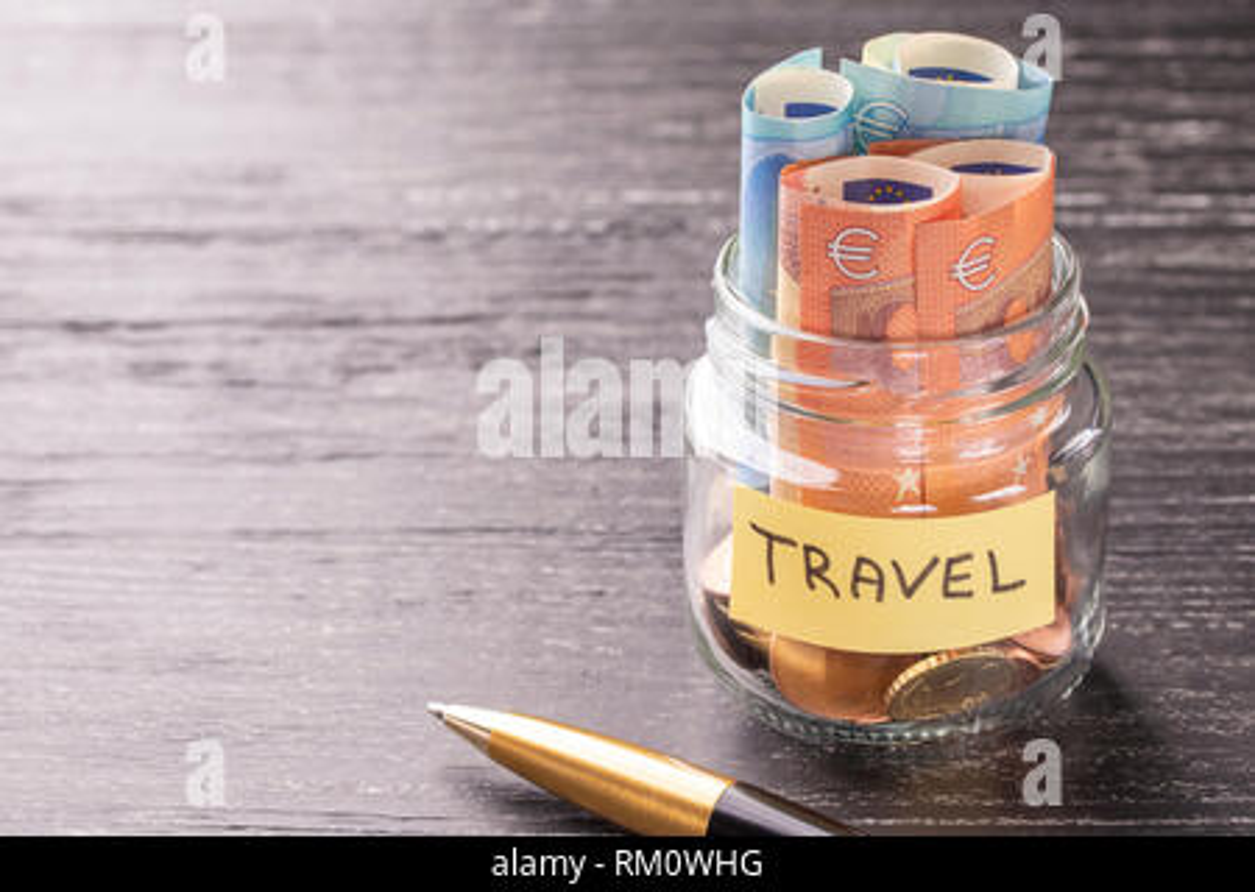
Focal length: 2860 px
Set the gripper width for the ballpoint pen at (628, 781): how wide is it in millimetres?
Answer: 12 millimeters
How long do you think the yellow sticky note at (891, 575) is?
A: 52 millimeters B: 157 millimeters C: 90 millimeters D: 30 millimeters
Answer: A
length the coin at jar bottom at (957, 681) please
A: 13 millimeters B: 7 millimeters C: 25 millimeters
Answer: C
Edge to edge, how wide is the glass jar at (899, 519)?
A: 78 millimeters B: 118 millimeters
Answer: A
